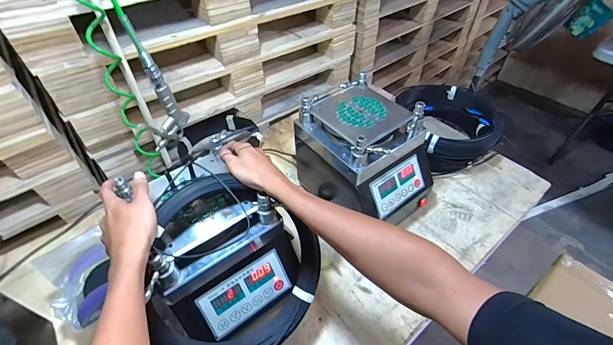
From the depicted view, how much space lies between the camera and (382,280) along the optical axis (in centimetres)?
35.3

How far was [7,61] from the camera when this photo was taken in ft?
2.492

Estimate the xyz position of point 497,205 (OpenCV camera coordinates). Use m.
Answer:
(0.522, 0.091, 0.831)

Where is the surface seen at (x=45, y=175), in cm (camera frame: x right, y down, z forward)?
(-71.5, 0.7, 84.3)

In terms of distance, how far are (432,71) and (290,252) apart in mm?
1854

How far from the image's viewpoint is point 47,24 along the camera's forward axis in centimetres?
66.3

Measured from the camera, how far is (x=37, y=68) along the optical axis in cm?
68.8

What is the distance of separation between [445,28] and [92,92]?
66.98 inches

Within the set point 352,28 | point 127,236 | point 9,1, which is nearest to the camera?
point 127,236

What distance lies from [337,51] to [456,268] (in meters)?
1.086

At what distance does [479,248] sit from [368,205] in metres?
0.330

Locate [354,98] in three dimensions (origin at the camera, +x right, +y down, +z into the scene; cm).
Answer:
(11.2, -17.3, 70.8)

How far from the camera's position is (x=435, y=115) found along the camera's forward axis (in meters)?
1.082

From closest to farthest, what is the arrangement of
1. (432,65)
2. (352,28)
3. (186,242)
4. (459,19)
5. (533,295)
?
(186,242)
(533,295)
(352,28)
(459,19)
(432,65)

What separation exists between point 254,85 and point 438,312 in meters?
0.940

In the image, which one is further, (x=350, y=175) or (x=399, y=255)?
(x=350, y=175)

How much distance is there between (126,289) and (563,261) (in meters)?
1.064

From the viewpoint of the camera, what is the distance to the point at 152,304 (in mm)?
456

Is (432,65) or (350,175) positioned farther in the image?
(432,65)

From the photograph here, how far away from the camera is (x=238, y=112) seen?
1.083 m

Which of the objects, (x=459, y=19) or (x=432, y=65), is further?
(x=432, y=65)

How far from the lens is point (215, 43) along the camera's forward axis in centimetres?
92.5

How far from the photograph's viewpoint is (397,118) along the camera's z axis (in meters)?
0.685
